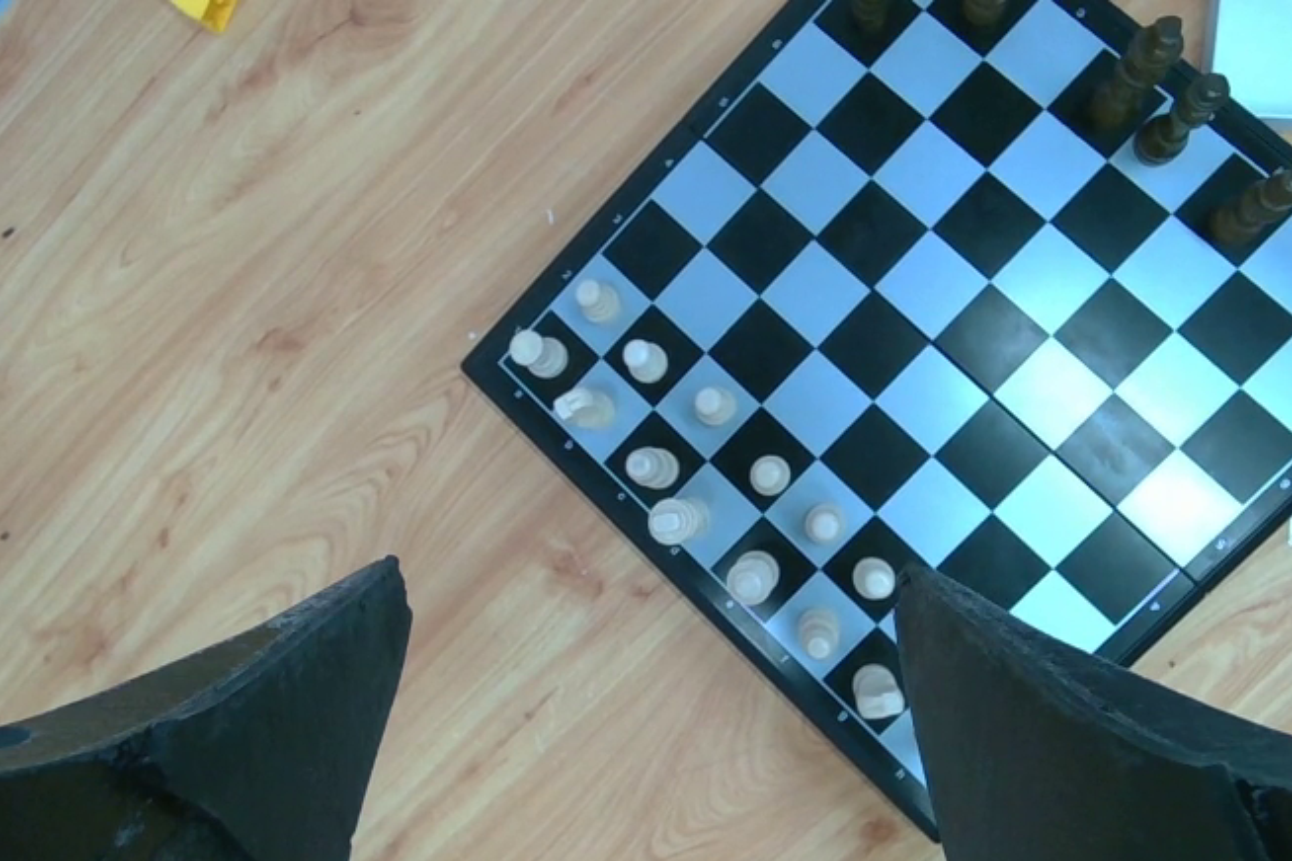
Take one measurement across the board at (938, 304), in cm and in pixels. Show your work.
Physical span ≈ 27.9 cm
Edge pixels: (717, 83), (1216, 581)
Apparent span = √((1216 - 717)² + (581 - 83)²) = 705 px
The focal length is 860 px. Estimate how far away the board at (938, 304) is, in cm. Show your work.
Distance from the camera = focal length × physical span / apparent span = 860 × 27.9 / 705 = 34.0 cm
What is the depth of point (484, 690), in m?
0.39
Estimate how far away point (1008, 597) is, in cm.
33.2
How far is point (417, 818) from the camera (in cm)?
39.4
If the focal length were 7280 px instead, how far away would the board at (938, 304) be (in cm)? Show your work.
Distance from the camera = focal length × physical span / apparent span = 7280 × 27.9 / 705 = 288.1 cm
